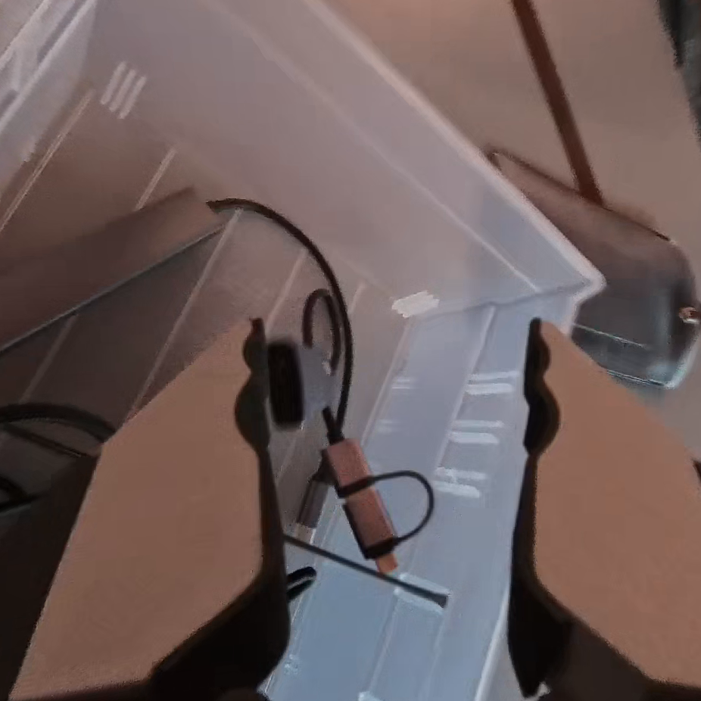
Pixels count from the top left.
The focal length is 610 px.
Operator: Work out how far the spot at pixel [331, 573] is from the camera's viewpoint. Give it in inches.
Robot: 10.9
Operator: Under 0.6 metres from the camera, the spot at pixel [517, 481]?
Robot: Yep.
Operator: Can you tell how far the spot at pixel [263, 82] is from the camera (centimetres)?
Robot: 22.1
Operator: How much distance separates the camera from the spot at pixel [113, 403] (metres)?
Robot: 0.243
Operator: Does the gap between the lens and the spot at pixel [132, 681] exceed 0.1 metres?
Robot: Nope.
